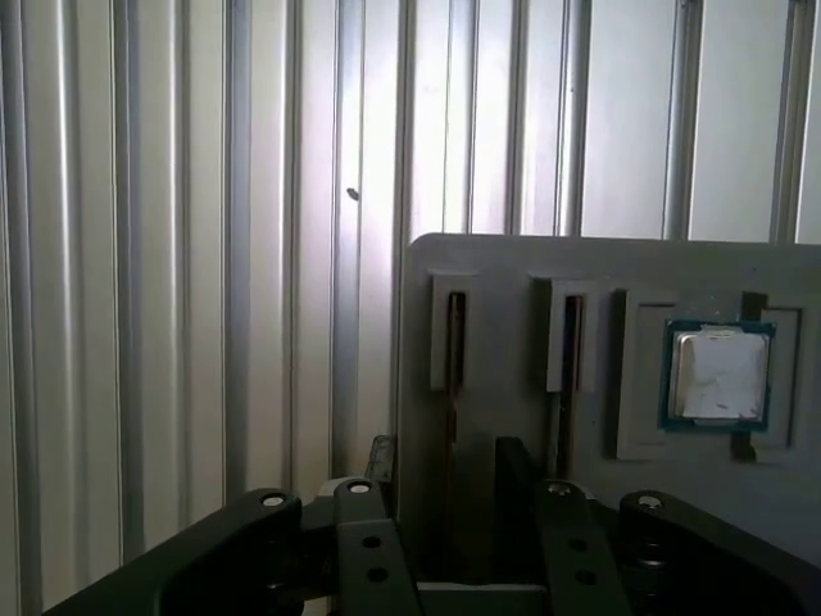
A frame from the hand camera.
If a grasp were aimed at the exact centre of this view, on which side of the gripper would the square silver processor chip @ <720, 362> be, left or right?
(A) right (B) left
A
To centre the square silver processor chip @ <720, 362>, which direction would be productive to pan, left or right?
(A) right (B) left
A
